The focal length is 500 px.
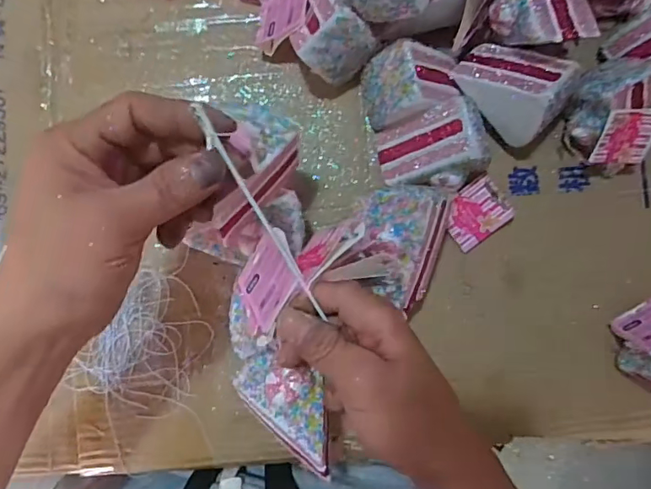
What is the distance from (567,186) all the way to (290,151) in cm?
26.1

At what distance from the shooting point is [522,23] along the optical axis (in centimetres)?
39.0

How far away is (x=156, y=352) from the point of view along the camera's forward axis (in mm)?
427

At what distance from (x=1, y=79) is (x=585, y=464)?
118.2 centimetres

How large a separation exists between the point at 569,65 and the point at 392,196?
0.179 meters

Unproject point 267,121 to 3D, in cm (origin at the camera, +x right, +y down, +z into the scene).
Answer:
(-3.9, -8.2, 33.7)

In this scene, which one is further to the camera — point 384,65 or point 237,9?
point 237,9

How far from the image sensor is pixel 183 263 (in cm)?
43.0

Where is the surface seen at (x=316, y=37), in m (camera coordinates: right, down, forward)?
(-0.007, -0.158, 0.384)

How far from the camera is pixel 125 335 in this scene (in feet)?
1.400

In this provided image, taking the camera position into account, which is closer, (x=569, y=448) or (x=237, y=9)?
(x=237, y=9)

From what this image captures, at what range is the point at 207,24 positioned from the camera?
17.63 inches

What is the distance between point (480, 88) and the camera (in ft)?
1.352

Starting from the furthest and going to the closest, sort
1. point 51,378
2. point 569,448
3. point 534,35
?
point 569,448
point 534,35
point 51,378

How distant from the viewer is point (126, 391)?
0.423 meters

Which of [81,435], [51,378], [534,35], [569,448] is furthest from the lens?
[569,448]

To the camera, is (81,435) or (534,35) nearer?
(534,35)

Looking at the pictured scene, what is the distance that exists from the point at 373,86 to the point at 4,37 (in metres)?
0.330

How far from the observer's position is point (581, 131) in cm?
41.7

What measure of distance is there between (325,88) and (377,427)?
11.62 inches

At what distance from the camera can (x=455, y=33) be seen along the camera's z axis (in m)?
0.415

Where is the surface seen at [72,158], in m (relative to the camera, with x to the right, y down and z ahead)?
(-0.121, -0.041, 0.241)

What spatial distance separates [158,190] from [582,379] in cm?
46.5
